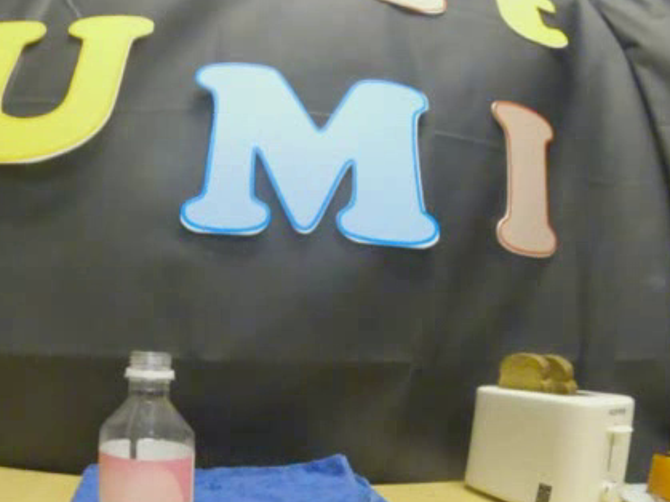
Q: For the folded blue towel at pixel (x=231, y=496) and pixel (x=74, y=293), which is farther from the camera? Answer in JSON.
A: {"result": "pixel (x=74, y=293)"}
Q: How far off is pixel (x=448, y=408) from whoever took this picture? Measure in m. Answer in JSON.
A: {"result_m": 0.673}
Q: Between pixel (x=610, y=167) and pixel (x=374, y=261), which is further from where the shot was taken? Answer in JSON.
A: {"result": "pixel (x=610, y=167)"}
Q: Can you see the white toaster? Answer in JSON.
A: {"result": true}
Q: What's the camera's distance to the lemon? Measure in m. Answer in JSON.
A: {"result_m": null}
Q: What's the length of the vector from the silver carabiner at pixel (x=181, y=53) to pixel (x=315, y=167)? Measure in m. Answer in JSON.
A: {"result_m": null}
